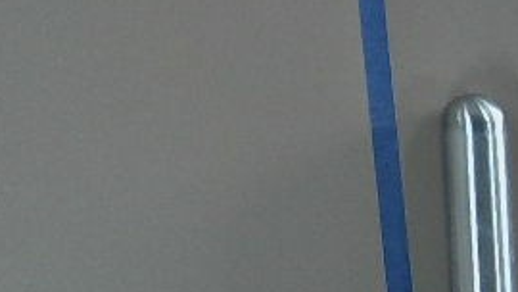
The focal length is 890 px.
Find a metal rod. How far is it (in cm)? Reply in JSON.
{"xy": [478, 162], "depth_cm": 32.6}
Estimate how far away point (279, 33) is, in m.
0.33
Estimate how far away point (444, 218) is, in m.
0.34
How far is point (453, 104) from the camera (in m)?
0.33
